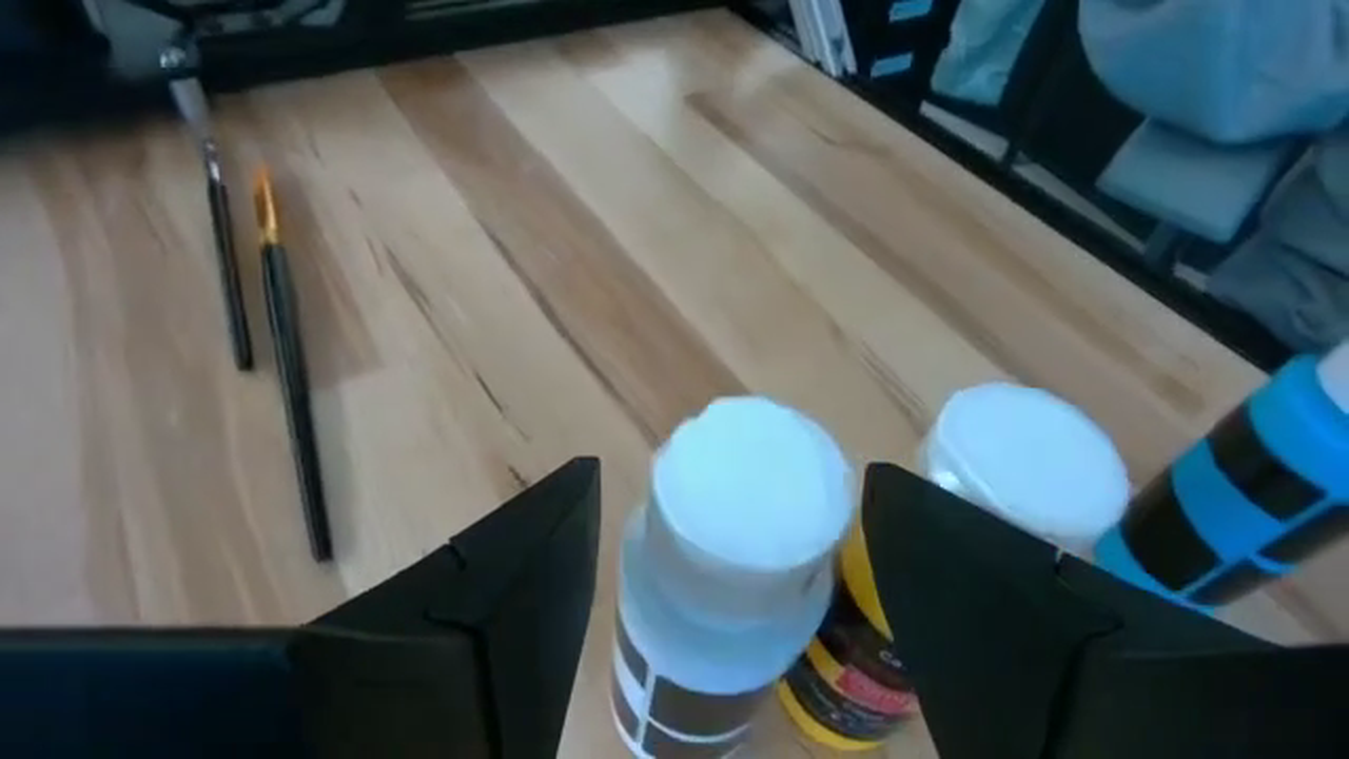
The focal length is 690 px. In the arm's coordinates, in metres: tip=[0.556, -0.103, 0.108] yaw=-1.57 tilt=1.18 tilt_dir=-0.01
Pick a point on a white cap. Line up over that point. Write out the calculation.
White cap: at (1019, 454)
Going straight down, the gripper lands at: (742, 504)
Offset right in the image ≈ 0.037 m
Offset up in the image ≈ -0.004 m
Image right, in the arm's axes = (cos(yaw), sin(yaw)) = (cos(-1.57), sin(-1.57)) = (0.001, -1.000)
Image up, in the arm's axes = (-sin(yaw), cos(yaw)) = (1.000, 0.001)
Move = offset right × image right + offset up × image up = 0.037 × (0.001, -1.000) + (-0.004) × (1.000, 0.001) = (-0.004, -0.037) m
Target = tip + move = (0.556, -0.103) + (-0.004, -0.037) = (0.552, -0.140) m
Distance to move = √((-0.004)² + (-0.037)²) = 0.037 m
Lined up before the move (within 0.02 m)? 0.037 ≥ 0.02, so no
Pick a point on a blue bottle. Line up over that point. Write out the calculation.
Blue bottle: at (1244, 509)
Going straight down, the gripper lands at: (742, 504)
Offset right in the image ≈ 0.121 m
Offset up in the image ≈ 0.028 m
Image right, in the arm's axes = (cos(yaw), sin(yaw)) = (cos(-1.57), sin(-1.57)) = (0.001, -1.000)
Image up, in the arm's axes = (-sin(yaw), cos(yaw)) = (1.000, 0.001)
Move = offset right × image right + offset up × image up = 0.121 × (0.001, -1.000) + 0.028 × (1.000, 0.001) = (0.028, -0.121) m
Target = tip + move = (0.556, -0.103) + (0.028, -0.121) = (0.584, -0.224) m
Distance to move = √(0.028² + (-0.121)²) = 0.124 m
Lined up before the move (within 0.02 m)? 0.124 ≥ 0.02, so no
